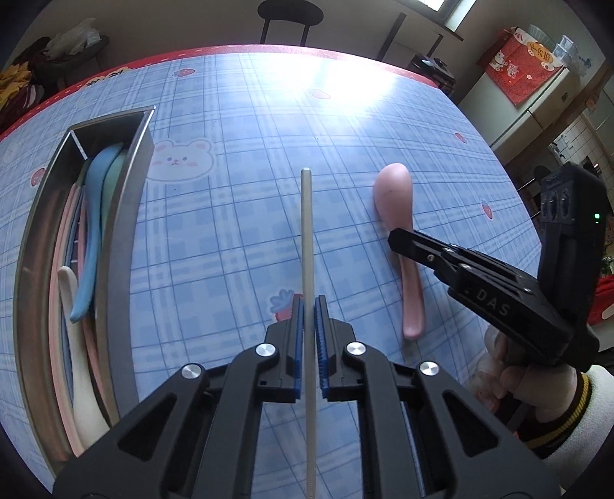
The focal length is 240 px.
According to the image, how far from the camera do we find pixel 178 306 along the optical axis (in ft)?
0.412

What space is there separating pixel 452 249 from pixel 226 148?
7.72 inches

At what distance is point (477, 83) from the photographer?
1.037 m

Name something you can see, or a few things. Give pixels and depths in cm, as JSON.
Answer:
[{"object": "chopstick", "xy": [307, 230], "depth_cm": 13.6}]

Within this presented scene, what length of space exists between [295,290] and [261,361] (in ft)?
0.262

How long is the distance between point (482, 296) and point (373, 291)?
0.081 meters

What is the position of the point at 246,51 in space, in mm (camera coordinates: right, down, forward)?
(-95, -304, 266)

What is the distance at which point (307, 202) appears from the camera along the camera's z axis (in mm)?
139

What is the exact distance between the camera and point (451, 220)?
0.724 feet

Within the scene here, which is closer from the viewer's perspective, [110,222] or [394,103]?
[110,222]

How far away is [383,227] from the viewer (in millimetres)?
189

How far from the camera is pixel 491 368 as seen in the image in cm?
11.6

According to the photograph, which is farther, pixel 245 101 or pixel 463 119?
pixel 463 119

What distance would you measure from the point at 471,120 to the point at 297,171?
179.4 cm

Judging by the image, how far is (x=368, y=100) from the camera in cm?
27.3

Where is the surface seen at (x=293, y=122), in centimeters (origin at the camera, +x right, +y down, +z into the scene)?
(-1.4, -12.3, 21.3)

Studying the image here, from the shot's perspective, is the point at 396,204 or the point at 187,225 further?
the point at 396,204

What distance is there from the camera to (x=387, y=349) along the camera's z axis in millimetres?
149
